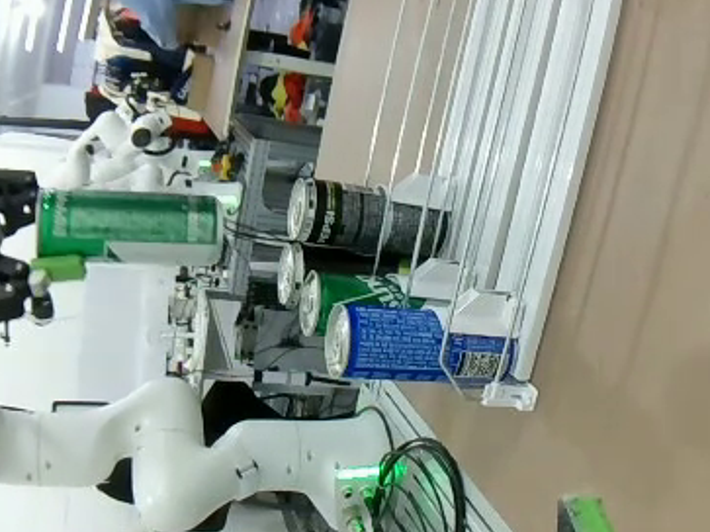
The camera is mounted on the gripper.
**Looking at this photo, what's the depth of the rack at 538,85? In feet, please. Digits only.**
1.7

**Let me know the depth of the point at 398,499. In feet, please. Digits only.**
3.4

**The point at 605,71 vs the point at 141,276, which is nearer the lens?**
point at 605,71

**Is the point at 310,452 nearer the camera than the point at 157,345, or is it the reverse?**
point at 310,452

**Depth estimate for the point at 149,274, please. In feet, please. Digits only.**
9.4

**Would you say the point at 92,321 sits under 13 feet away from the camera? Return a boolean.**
true

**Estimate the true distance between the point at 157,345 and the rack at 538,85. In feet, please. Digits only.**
8.0

